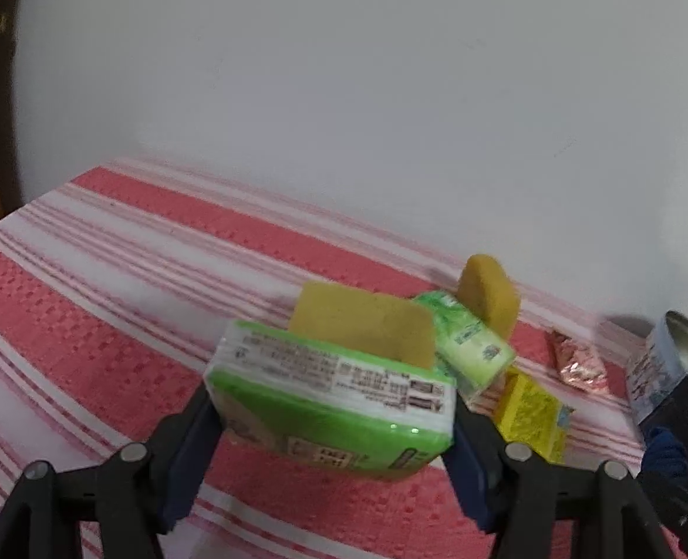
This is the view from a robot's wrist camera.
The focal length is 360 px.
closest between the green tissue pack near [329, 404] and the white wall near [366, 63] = the green tissue pack
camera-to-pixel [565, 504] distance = 59 mm
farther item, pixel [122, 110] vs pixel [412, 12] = pixel [122, 110]
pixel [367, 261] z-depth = 296 mm
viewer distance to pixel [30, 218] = 223 mm
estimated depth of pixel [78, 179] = 291 mm
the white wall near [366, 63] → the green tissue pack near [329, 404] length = 304 mm
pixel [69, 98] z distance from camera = 353 mm
